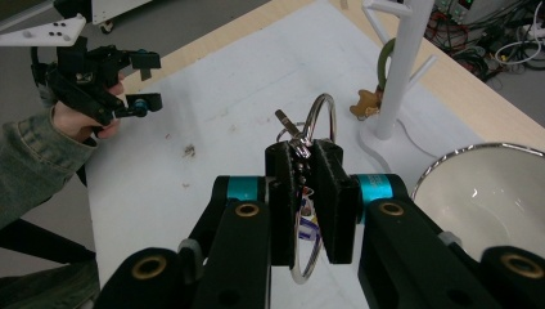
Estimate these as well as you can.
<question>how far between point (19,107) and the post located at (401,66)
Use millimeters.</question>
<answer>2174 millimeters</answer>
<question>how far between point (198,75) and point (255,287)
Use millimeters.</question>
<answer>491 millimeters</answer>
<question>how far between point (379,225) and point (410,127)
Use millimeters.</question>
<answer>344 millimeters</answer>
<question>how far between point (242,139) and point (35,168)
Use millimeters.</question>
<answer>270 millimeters</answer>
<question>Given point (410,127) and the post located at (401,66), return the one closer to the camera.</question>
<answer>the post located at (401,66)</answer>
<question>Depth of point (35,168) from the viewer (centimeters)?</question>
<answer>35.8 centimeters</answer>
